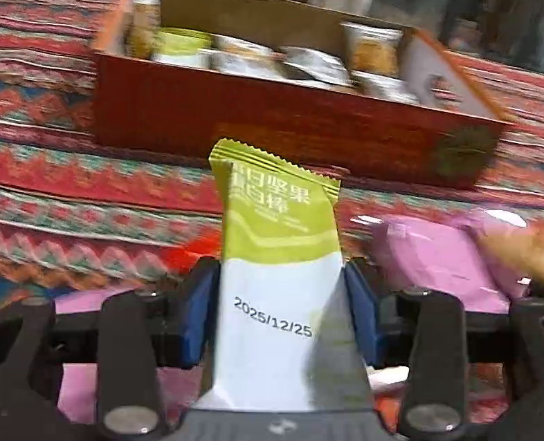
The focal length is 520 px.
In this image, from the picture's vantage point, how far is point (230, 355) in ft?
0.375

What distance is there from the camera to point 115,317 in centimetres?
9.2

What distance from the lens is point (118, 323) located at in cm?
9.0

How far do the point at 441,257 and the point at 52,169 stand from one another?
0.251 metres

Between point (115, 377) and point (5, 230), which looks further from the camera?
point (5, 230)

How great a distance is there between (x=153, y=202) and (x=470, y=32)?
3713 mm

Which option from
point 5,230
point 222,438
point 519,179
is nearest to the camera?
point 222,438

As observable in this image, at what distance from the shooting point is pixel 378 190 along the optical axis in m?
0.386

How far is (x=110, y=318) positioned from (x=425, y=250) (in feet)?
0.805

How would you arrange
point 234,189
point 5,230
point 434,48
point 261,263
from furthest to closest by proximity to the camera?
1. point 434,48
2. point 5,230
3. point 234,189
4. point 261,263

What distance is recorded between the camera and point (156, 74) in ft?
1.041

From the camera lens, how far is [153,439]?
61 mm

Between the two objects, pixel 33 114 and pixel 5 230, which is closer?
pixel 5 230

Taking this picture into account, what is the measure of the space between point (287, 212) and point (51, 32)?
0.430 meters

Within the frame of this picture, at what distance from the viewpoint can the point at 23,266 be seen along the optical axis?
0.819 ft

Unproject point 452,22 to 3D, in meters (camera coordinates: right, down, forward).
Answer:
(0.816, -0.873, 2.106)

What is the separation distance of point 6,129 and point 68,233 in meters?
0.118

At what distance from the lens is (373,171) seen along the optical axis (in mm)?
391

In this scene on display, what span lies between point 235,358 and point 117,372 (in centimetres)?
4.3

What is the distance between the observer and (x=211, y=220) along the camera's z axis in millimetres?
317

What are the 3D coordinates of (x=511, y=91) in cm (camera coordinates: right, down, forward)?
(34.6, -17.7, 67.2)

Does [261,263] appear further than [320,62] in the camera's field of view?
No

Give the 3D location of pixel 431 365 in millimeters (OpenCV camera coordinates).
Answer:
(24, 23, 75)
